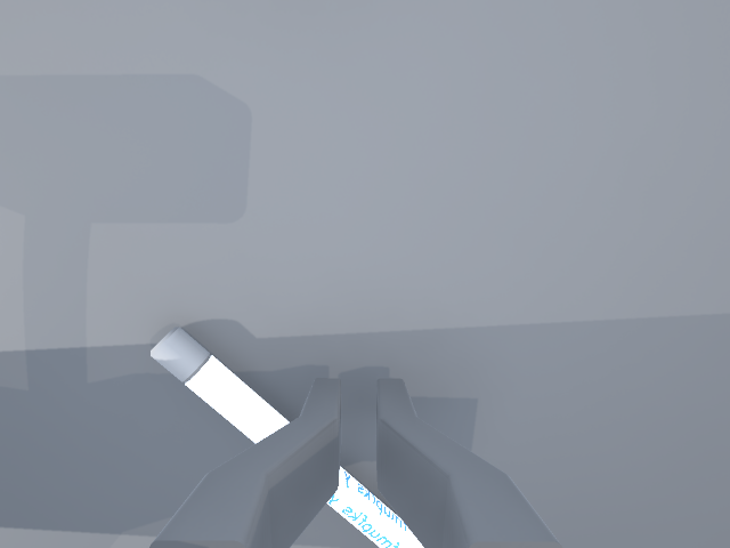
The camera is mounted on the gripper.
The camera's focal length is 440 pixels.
The camera sees the marker at (266, 421) at a depth of 14 cm.
The camera sees pixel (679, 451) at a depth of 15 cm.
From the lens, pixel (597, 509) is about 16 cm away.
The distance between the lens and pixel (561, 102) is 12 cm.
From the lens, pixel (375, 212) is about 13 cm away.
The camera is separated from pixel (119, 217) by 13 cm.
Pixel (526, 230) sits 13 cm from the camera.
